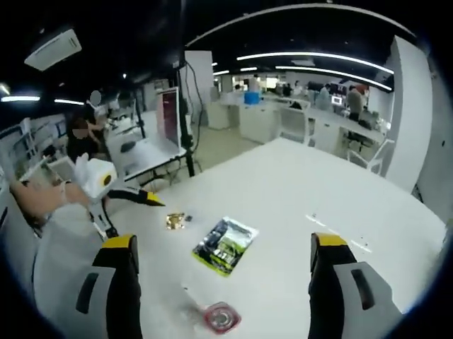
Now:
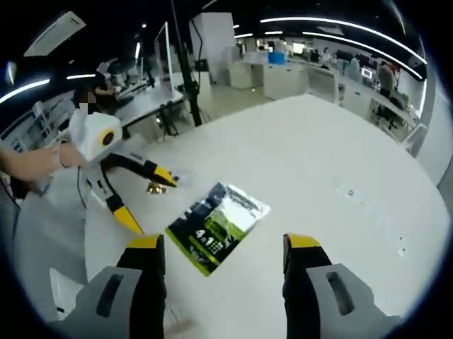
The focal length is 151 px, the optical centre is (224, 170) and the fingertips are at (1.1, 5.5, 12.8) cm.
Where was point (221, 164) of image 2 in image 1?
[221, 205]
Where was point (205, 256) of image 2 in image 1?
[223, 265]
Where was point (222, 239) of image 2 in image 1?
[232, 253]
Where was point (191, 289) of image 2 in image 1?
[218, 287]
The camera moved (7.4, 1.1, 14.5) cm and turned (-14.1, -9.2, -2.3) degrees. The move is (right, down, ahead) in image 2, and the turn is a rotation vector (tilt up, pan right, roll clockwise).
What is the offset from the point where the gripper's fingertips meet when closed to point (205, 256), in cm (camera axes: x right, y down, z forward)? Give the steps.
Same point in image 1: (223, 265)
Lens distortion: noticeable, but triangulation still works here
Corrected for the turn = (223, 265) rotated by (14.1, 9.2, 2.3) degrees = (244, 220)
Parallax in x = 244 - 205 = 39 px
Pixels from centre = 244 - 224 = 20 px
Depth = (focal length * move right - pixels from centre * move ahead) / parallax = (151 * 7.4 - 20 * 14.5) / 39 = (1117.4 - 290) / 39 = 827.4 / 39 = 21.2 cm
Right of the camera ~ -3.0 cm
Down from the camera ~ 13.7 cm
From the fingertips = (right, down, depth) - fingertips = (-3.0, 13.7, 21.2) - (1.1, 5.5, 12.8) = (-4.1, 8.2, 8.4) cm
Between the fingers? no
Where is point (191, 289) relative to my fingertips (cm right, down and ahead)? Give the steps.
Same point in image 1: (218, 287)
Lens distortion: too large to triangulate
Depth by eye ~ 16.9 cm
Right of the camera ~ -4.9 cm
Down from the camera ~ 17.8 cm
From the fingertips = (right, down, depth) - fingertips = (-4.9, 17.8, 16.9) - (1.1, 5.5, 12.8) = (-6.0, 12.3, 4.1) cm
Between the fingers? no
